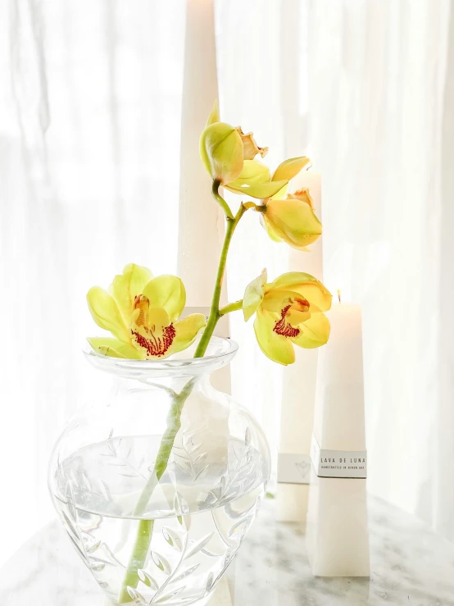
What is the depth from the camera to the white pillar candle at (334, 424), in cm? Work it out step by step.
Edges: (337, 303), (337, 577)
True size across the line of sight ≈ 25.4 cm
Size in pixels = 577 - 303 = 274 px
Focal length ≈ 580 px
Depth = focal length * true size / size in pixels = 580 * 25.4 / 274 = 53.8 cm
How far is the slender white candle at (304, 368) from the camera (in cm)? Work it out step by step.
Edges: (310, 169), (290, 521)
True size across the line of sight ≈ 38.4 cm
Size in pixels = sqrt((310 - 290)^2 + (521 - 169)^2) = 353 px
Depth = focal length * true size / size in pixels = 580 * 38.4 / 353 = 63.1 cm
